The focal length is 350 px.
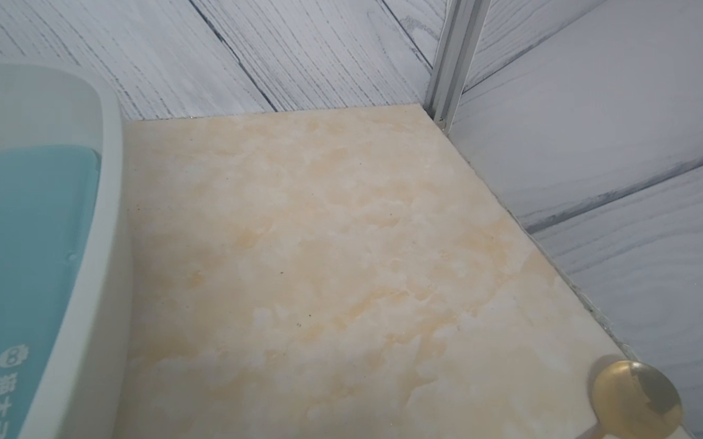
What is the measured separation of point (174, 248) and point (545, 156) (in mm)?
356

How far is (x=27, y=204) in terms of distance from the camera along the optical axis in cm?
19.0

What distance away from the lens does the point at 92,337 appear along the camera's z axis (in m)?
0.105

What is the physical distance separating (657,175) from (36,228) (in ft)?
1.387

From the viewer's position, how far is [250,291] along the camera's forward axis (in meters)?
0.226

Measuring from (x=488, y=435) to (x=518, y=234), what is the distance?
0.160 m

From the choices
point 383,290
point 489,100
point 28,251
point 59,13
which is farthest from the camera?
point 489,100

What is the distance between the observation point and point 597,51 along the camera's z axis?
31.6 cm

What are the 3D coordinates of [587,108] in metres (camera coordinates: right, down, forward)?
(0.208, -0.090, 0.332)

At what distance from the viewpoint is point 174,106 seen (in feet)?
1.235

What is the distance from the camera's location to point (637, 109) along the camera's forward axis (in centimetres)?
29.7

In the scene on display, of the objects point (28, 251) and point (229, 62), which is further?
point (229, 62)

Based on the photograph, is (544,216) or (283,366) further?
(544,216)

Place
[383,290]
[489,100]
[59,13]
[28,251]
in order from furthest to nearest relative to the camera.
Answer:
[489,100]
[59,13]
[383,290]
[28,251]

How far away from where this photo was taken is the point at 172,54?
13.88 inches

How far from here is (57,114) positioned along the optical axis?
0.226m

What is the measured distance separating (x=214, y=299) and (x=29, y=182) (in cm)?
12.6

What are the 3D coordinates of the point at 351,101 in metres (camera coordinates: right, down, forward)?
(-0.001, -0.128, 0.430)

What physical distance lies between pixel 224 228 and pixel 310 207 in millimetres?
70

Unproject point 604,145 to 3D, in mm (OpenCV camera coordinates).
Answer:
(218, -58, 323)

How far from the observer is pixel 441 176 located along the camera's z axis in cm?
33.9

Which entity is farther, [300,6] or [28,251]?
[300,6]

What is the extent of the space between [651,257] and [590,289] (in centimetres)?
5.8
